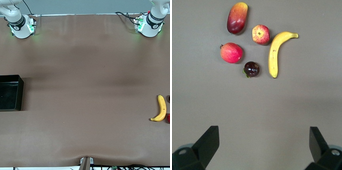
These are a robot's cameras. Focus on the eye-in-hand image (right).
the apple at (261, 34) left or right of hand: Left
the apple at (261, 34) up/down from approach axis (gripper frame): Up: 178 millimeters
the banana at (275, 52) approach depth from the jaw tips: 428 millimeters
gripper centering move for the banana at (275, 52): Right: 16 millimeters / up: 116 millimeters
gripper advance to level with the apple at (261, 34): 406 millimeters
